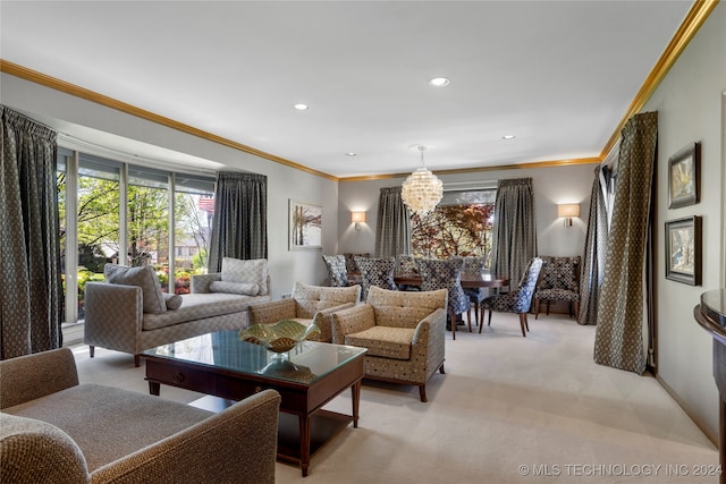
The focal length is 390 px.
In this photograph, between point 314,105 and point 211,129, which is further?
point 211,129

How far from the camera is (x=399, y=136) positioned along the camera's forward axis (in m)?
5.04

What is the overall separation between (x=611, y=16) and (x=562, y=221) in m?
4.53

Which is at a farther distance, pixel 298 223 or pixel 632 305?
pixel 298 223

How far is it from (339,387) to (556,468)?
1.19 m

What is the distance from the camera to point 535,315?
235 inches

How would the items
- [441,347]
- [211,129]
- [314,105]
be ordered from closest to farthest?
1. [441,347]
2. [314,105]
3. [211,129]

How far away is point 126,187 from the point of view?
16.8 feet

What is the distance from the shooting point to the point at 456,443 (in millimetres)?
2232

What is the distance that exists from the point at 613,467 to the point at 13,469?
245 cm

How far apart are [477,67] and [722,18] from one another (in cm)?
144

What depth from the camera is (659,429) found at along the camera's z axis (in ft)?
7.94

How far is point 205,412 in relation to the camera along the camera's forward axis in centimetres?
165

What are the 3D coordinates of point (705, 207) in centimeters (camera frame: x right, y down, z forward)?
(208, -21, 236)

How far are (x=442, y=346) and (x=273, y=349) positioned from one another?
65.8 inches

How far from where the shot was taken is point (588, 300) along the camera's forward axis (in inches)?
220

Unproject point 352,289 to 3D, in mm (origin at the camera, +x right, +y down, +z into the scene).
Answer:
(-105, 462, 3762)

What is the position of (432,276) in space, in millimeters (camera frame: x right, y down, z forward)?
(838, 409, 4660)

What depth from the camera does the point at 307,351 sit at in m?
2.43

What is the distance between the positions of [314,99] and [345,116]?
555mm

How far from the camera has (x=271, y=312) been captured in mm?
3531

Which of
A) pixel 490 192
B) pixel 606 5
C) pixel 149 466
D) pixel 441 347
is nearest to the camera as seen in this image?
pixel 149 466

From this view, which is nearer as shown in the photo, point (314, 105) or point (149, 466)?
point (149, 466)
